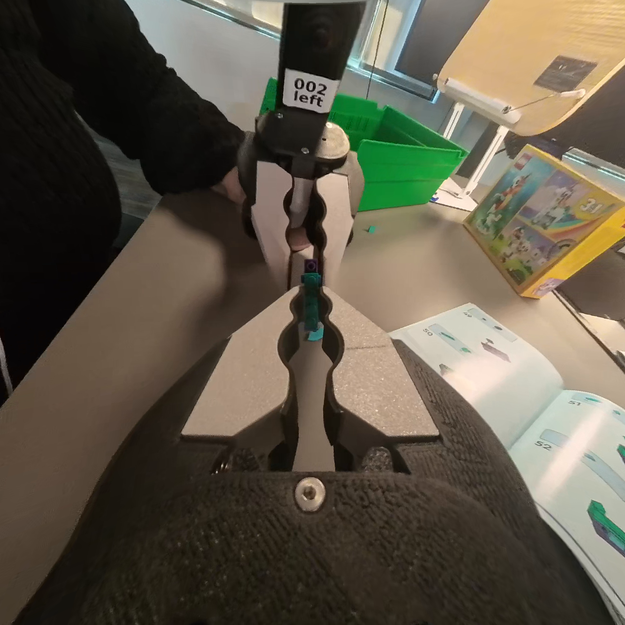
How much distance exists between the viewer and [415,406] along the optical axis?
71 mm

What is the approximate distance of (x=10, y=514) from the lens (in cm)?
11.5

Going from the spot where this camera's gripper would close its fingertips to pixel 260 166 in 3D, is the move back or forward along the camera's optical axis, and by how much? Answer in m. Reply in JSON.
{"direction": "forward", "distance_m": 0.031}

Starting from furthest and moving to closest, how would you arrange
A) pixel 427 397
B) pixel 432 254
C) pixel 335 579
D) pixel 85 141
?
1. pixel 432 254
2. pixel 85 141
3. pixel 427 397
4. pixel 335 579

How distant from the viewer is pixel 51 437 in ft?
0.44

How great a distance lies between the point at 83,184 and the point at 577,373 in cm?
51.7

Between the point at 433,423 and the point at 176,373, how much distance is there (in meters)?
0.16

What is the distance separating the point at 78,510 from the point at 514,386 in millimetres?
315

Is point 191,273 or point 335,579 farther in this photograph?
point 191,273

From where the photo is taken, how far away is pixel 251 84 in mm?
2234

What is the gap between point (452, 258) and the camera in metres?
0.40

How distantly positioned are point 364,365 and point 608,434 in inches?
10.76

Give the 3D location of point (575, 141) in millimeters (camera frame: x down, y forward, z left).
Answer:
(-880, 1347, -1348)

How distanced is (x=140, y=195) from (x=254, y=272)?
1.72 metres

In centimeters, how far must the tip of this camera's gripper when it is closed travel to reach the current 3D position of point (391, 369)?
8.1

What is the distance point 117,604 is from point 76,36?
0.37 m

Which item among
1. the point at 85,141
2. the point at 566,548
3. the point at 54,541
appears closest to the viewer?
the point at 54,541

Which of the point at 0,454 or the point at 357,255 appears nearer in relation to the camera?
the point at 0,454

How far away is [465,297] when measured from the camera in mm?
338

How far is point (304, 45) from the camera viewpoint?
0.16 metres

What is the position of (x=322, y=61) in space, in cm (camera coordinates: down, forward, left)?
(-16.4, 17.1, -0.6)

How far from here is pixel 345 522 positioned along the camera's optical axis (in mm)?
46

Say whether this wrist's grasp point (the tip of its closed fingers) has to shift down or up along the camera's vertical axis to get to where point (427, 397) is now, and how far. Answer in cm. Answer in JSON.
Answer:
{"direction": "down", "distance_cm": 3.8}

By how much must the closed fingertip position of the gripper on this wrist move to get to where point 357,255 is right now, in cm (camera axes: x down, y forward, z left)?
(-5.8, 17.7, -5.7)

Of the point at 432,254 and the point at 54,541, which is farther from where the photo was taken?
the point at 432,254

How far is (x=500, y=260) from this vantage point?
0.42m

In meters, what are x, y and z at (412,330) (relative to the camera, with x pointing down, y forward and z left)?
(0.018, 0.263, -0.100)
